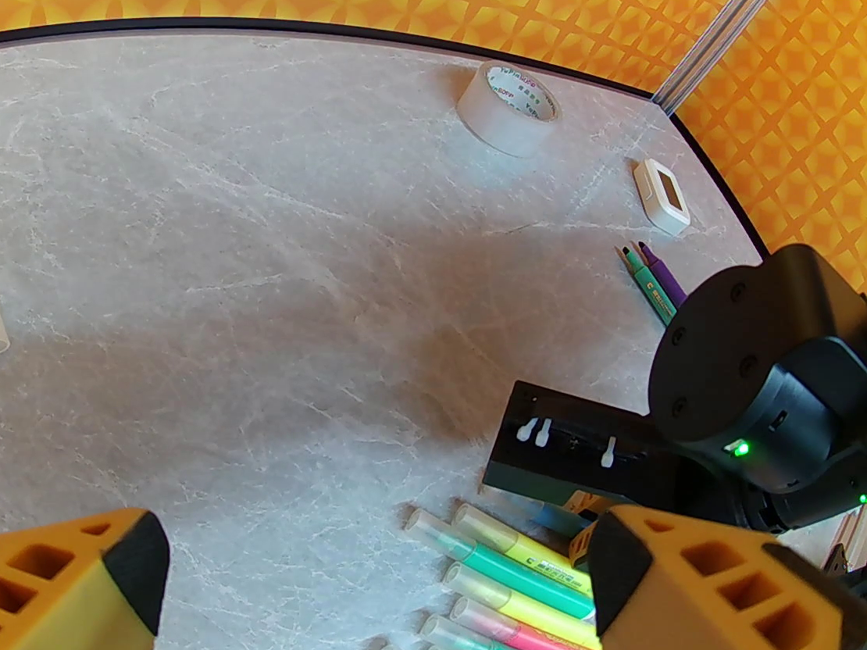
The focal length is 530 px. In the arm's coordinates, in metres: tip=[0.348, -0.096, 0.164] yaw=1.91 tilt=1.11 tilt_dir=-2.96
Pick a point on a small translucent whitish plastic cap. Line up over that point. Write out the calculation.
Small translucent whitish plastic cap: at (470, 613)
Where the gripper would land: (238, 561)
Gap right in the image: about 0.116 m
Gap up in the image: about -0.029 m
Image right, in the arm's axes = (cos(yaw), sin(yaw)) = (cos(1.91), sin(1.91)) = (-0.333, 0.943)
Image up, in the arm's axes = (-sin(yaw), cos(yaw)) = (-0.943, -0.333)
Move = gap right * image right + gap up * image up = 0.116 * (-0.333, 0.943) + (-0.029) * (-0.943, -0.333) = (-0.011, 0.119) m
New position = tip + move = (0.348, -0.096) + (-0.011, 0.119) = (0.337, 0.023) m
Distance to move = sqrt((-0.011)^2 + 0.119^2) = 0.120 m
Lined up before moving (within 0.02 m)? 0.120 >= 0.02, so no
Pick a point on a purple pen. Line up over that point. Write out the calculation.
Purple pen: at (654, 263)
Where the gripper would land: (238, 561)
Gap right in the image: about 0.348 m
Gap up in the image: about 0.240 m
Image right, in the arm's axes = (cos(yaw), sin(yaw)) = (cos(1.91), sin(1.91)) = (-0.333, 0.943)
Image up, in the arm's axes = (-sin(yaw), cos(yaw)) = (-0.943, -0.333)
Move = gap right * image right + gap up * image up = 0.348 * (-0.333, 0.943) + 0.240 * (-0.943, -0.333) = (-0.342, 0.248) m
New position = tip + move = (0.348, -0.096) + (-0.342, 0.248) = (0.006, 0.152) m
Distance to move = sqrt((-0.342)^2 + 0.248^2) = 0.422 m
Lined up before moving (within 0.02 m)? 0.422 >= 0.02, so no
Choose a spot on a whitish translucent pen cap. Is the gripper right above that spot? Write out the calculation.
Whitish translucent pen cap: at (463, 580)
Where the gripper would land: (238, 561)
Gap right in the image: about 0.113 m
Gap up in the image: about -0.010 m
Image right, in the arm's axes = (cos(yaw), sin(yaw)) = (cos(1.91), sin(1.91)) = (-0.333, 0.943)
Image up, in the arm's axes = (-sin(yaw), cos(yaw)) = (-0.943, -0.333)
Move = gap right * image right + gap up * image up = 0.113 * (-0.333, 0.943) + (-0.010) * (-0.943, -0.333) = (-0.028, 0.110) m
New position = tip + move = (0.348, -0.096) + (-0.028, 0.110) = (0.320, 0.014) m
Distance to move = sqrt((-0.028)^2 + 0.110^2) = 0.114 m
Lined up (within 0.02 m)? 0.114 >= 0.02, so no
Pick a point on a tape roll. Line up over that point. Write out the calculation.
Tape roll: at (504, 105)
Where the gripper would land: (238, 561)
Gap right in the image: about 0.177 m
Gap up in the image: about 0.344 m
Image right, in the arm's axes = (cos(yaw), sin(yaw)) = (cos(1.91), sin(1.91)) = (-0.333, 0.943)
Image up, in the arm's axes = (-sin(yaw), cos(yaw)) = (-0.943, -0.333)
Move = gap right * image right + gap up * image up = 0.177 * (-0.333, 0.943) + 0.344 * (-0.943, -0.333) = (-0.383, 0.052) m
New position = tip + move = (0.348, -0.096) + (-0.383, 0.052) = (-0.035, -0.044) m
Distance to move = sqrt((-0.383)^2 + 0.052^2) = 0.387 m
Lined up before moving (within 0.02 m)? 0.387 >= 0.02, so no
